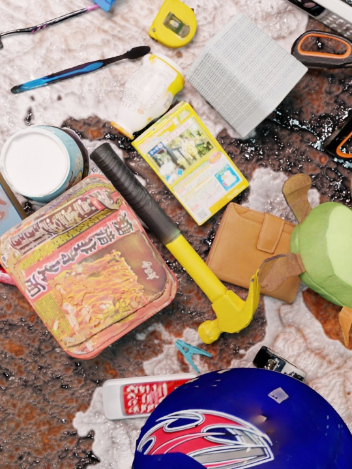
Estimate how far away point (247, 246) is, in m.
0.793
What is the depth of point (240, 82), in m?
0.697
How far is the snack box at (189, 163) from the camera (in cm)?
77.2
